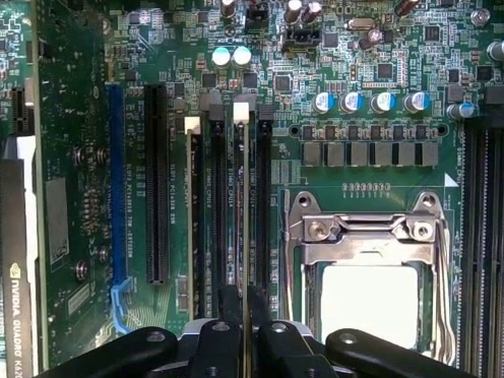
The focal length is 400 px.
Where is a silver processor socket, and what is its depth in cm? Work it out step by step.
Position in the image: (369, 268)
Opposite edges: (284, 277), (447, 277)
Apparent span = 447 − 284 = 163 px
True span ≈ 7.4 cm
Distance = focal length × true span ÷ apparent span = 400 × 7.4 ÷ 163 = 18.2 cm
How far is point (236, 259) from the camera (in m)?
0.185
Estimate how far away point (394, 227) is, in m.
0.180
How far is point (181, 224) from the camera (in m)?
0.189
